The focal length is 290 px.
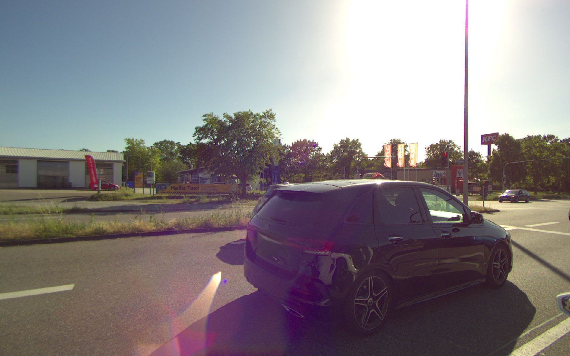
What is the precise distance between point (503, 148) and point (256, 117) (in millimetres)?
49637

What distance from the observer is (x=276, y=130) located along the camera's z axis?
2878cm

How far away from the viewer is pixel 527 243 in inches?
293

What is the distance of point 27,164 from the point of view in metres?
43.8

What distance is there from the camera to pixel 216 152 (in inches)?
976

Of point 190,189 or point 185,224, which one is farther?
point 190,189

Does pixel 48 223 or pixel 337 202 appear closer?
pixel 337 202

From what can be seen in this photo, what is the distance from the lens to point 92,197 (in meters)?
25.2

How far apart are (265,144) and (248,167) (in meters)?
3.52

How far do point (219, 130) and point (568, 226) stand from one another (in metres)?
22.7

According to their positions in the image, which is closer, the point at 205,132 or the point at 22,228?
the point at 22,228

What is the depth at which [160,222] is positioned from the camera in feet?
26.7

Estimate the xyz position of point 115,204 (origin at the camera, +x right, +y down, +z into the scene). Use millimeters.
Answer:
(-12225, 1655, 20800)

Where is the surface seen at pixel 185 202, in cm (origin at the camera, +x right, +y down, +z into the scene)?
(-823, 173, 2370)

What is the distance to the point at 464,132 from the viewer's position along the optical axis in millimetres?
16784

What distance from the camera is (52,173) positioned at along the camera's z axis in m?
45.5

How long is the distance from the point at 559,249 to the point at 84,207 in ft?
69.9

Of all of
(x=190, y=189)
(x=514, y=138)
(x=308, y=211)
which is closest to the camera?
(x=308, y=211)

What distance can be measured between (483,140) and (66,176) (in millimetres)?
91136

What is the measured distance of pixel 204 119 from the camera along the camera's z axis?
26.5 metres

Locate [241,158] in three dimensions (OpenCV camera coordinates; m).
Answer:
(-4.14, -1.84, 26.31)

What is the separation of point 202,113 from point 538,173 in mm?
68720

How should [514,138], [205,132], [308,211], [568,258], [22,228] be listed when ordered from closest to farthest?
[308,211], [568,258], [22,228], [205,132], [514,138]
